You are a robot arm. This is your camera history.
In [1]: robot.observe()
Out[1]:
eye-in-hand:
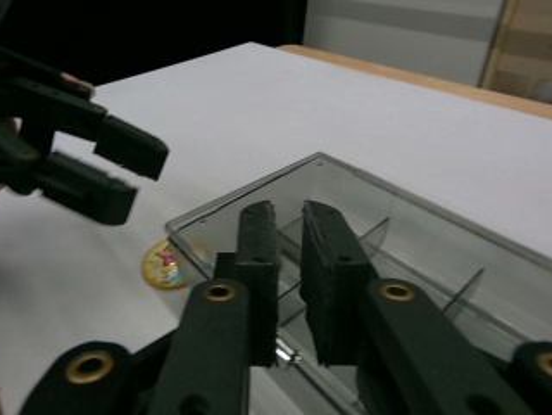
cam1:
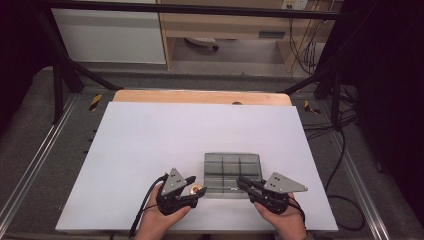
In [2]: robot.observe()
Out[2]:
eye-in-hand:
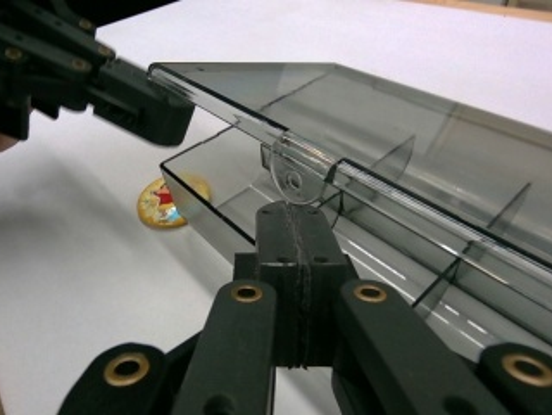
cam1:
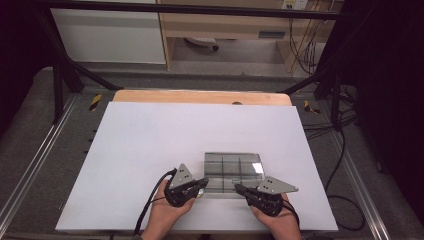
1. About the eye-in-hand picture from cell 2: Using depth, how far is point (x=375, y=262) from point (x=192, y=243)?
Somewhere around 9.4 centimeters.
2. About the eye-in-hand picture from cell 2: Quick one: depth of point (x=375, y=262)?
Depth: 17.8 centimeters.
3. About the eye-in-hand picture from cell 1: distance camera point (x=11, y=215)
Point (x=11, y=215) sits about 29.5 centimeters away.
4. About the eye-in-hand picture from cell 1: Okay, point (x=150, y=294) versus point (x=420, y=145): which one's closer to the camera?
Point (x=150, y=294) is nearer the lens.
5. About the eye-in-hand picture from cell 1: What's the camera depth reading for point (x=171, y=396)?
Approximately 4.5 centimeters.
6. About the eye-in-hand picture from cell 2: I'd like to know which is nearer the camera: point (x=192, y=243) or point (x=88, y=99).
Point (x=88, y=99), by the look of it.
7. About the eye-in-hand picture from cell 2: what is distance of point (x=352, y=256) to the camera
It's roughly 18.2 centimeters from the lens.
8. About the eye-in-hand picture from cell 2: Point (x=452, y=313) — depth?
15.6 centimeters.
